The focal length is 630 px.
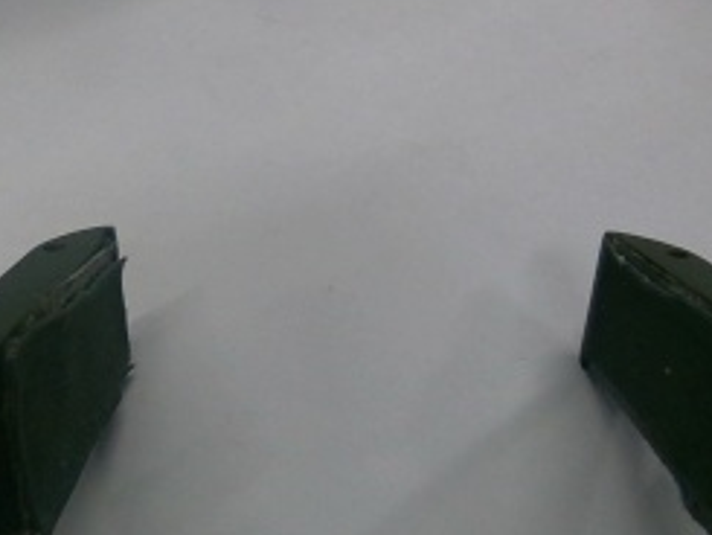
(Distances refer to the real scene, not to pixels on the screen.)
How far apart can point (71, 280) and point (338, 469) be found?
0.157 ft

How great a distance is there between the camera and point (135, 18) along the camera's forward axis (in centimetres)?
15.7

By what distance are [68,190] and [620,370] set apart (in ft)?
0.341

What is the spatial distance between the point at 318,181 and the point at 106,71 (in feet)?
0.197

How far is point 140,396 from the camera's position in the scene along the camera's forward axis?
99 millimetres

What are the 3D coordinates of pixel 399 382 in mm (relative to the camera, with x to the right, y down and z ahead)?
(7, 19, 104)

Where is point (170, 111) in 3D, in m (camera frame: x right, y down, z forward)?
(-0.041, -0.034, 0.138)

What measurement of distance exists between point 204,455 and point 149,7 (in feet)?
0.391

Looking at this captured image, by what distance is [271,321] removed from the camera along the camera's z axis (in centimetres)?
10.9

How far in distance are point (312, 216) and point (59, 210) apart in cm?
4.9

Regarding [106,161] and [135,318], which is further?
[106,161]

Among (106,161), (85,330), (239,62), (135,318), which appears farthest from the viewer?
(239,62)

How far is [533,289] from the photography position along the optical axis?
11.7cm

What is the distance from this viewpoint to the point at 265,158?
0.431 feet

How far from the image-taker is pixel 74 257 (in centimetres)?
8.0

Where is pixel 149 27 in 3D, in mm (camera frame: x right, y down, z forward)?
(-51, -59, 155)

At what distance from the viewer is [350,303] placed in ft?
0.368

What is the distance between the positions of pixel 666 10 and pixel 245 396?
15.2 centimetres

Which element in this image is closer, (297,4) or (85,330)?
(85,330)

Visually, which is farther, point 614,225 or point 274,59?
point 274,59

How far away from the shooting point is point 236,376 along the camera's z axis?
10.2cm

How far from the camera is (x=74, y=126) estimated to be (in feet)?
0.437

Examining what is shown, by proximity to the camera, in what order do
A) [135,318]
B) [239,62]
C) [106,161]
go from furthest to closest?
[239,62] → [106,161] → [135,318]
